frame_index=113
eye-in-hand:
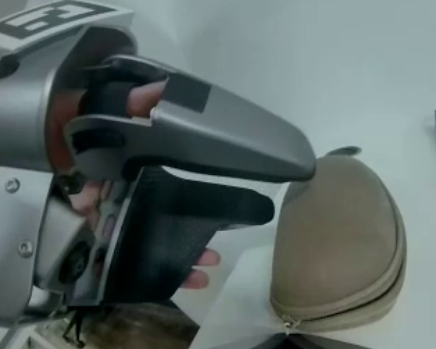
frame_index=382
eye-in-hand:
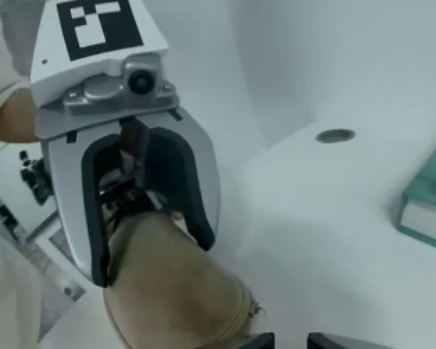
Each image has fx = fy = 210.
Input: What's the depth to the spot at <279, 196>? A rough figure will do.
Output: 23 cm
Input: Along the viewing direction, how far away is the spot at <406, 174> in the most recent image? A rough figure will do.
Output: 17 cm
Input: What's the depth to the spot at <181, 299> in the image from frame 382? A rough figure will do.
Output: 9 cm
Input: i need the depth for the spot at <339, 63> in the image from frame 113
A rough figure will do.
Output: 35 cm
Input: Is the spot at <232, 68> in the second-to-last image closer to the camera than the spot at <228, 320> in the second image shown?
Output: no
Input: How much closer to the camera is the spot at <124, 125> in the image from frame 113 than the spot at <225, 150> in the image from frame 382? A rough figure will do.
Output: 47 cm
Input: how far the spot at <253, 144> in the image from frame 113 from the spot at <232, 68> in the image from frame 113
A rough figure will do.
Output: 41 cm
